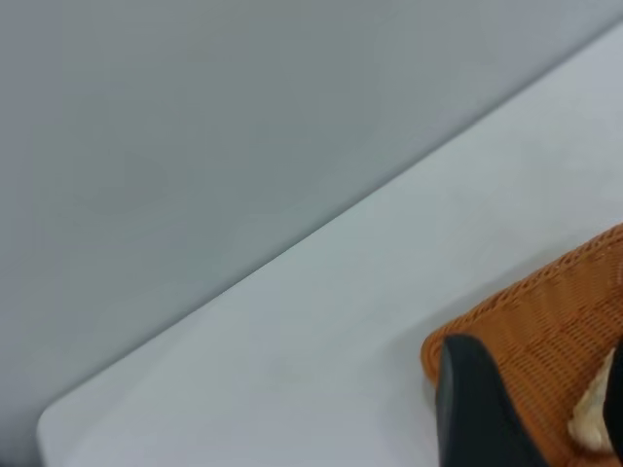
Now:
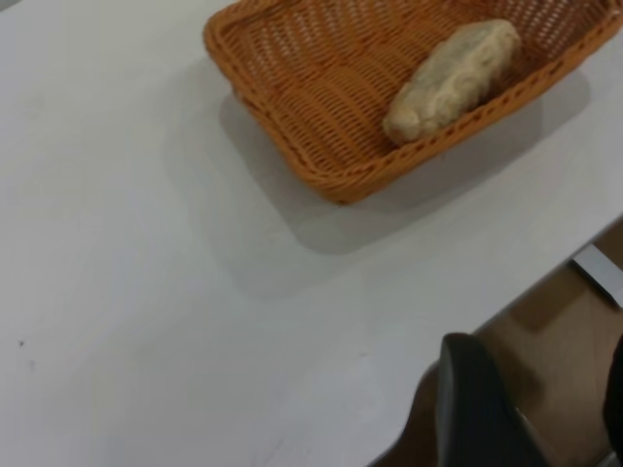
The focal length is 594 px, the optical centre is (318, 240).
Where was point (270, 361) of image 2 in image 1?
out of view
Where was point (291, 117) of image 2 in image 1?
hidden
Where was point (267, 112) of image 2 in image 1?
hidden
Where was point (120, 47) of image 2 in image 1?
[338, 315]
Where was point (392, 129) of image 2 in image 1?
[578, 438]
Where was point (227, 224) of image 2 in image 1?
out of view
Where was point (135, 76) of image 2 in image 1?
[352, 344]
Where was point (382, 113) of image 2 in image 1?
[564, 404]
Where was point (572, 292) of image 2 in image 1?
out of view
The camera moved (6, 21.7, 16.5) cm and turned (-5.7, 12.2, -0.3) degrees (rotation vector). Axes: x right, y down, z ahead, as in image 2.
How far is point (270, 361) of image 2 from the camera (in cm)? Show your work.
Same point in image 1: out of view, so can't triangulate
Depth ~ 44.2 cm
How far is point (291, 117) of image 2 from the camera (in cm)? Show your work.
Same point in image 1: hidden, so can't triangulate
Depth ~ 52.1 cm
